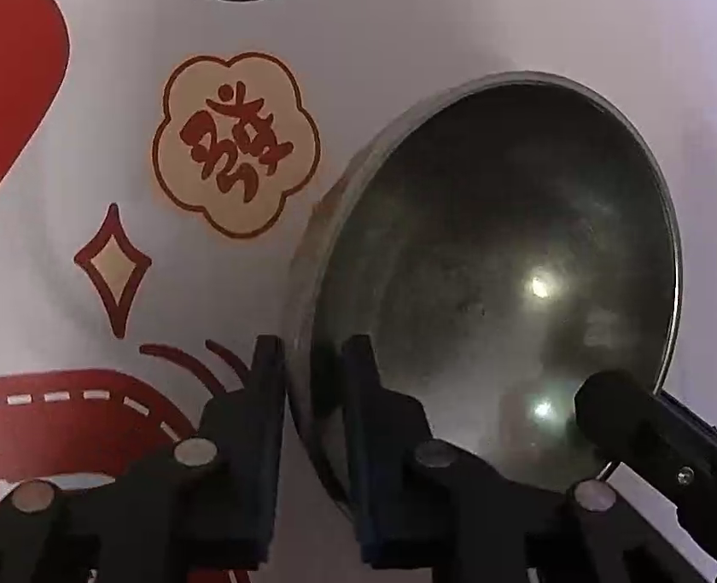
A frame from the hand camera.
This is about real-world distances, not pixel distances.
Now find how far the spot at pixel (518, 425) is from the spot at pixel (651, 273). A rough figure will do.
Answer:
2 in
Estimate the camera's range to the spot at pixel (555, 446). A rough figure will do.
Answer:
5 in
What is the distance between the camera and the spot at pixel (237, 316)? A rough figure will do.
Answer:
6 in
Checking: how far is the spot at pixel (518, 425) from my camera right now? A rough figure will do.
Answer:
6 in
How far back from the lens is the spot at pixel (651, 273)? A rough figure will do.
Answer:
5 in
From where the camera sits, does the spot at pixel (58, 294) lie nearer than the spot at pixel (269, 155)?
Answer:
yes
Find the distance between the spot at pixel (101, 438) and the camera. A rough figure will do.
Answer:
5 in
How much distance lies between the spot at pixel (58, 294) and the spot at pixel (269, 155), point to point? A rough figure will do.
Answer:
3 in
